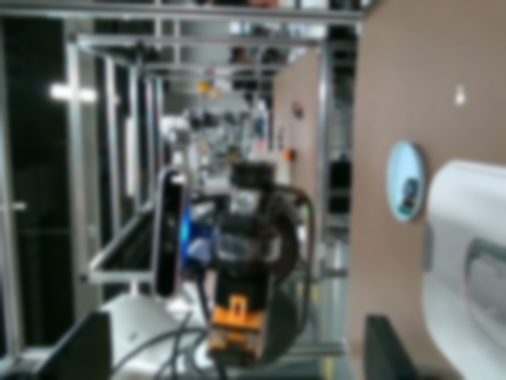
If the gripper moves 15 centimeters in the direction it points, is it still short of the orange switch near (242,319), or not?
no
